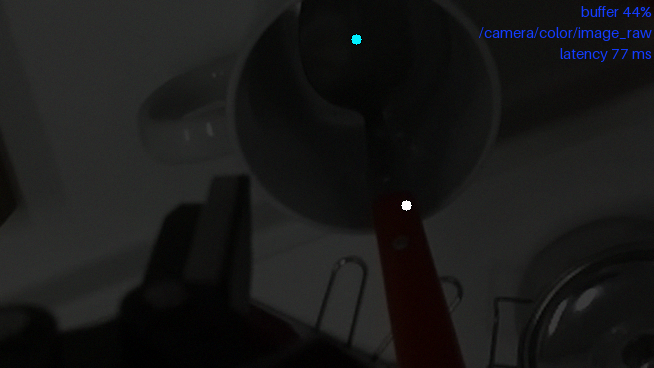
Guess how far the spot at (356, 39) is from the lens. Approx. 33 cm
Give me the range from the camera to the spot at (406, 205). Approx. 26 cm
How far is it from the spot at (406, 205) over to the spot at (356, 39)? Approx. 9 cm
